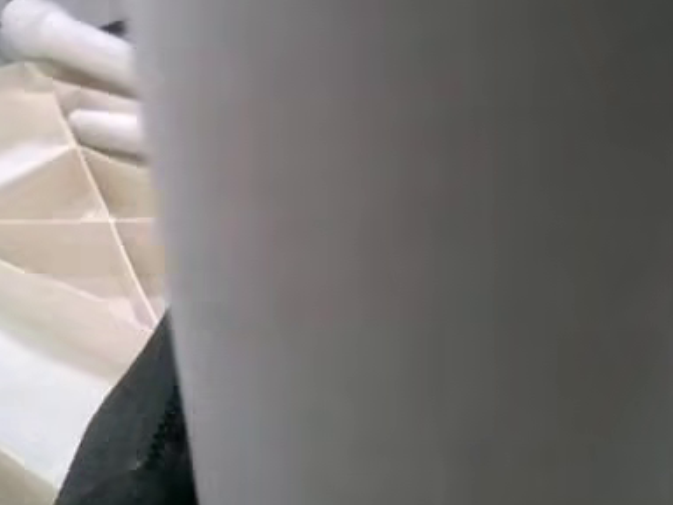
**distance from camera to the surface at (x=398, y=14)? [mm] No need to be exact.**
43

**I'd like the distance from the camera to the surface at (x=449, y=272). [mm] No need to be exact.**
50

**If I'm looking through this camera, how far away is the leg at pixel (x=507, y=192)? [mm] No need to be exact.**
47

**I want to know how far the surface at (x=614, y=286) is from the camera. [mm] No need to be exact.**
49

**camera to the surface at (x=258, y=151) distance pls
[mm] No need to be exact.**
50

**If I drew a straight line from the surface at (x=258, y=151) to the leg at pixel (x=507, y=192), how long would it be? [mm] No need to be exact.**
17

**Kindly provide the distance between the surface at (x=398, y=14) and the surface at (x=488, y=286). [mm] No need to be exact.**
19

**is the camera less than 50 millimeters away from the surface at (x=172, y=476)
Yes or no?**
No.

